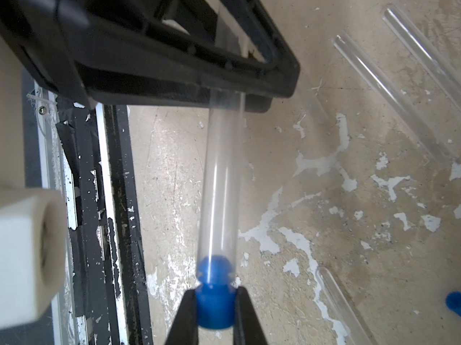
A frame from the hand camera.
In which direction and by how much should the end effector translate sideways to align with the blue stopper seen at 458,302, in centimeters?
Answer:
right by 20.5 centimeters
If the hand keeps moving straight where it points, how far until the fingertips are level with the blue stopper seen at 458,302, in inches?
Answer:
2.9 inches
